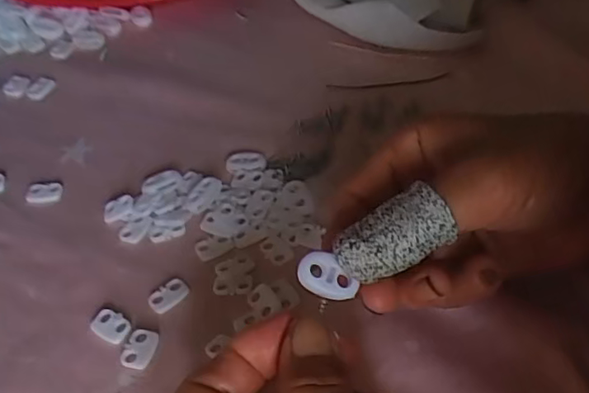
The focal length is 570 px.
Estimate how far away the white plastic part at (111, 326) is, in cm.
26.2
